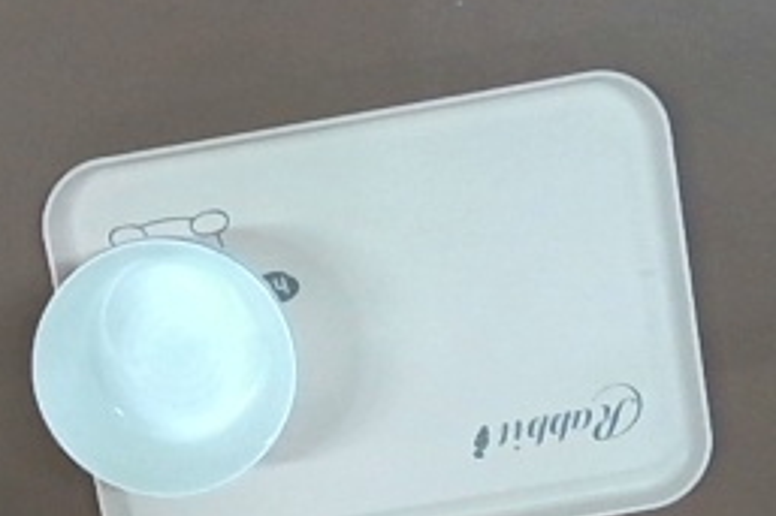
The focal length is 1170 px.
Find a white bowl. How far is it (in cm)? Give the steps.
Position in the image: (164, 348)
Opposite edges: (34, 368), (294, 368)
Size in the image = 294 − 34 = 260 px
Physical size ≈ 11.8 cm
Depth = focal length × physical size / size in the image = 1170 × 11.8 / 260 = 53.1 cm
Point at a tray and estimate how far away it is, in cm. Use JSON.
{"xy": [472, 264], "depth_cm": 57.3}
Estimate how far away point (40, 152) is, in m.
0.572
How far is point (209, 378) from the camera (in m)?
0.568
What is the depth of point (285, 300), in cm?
57.8
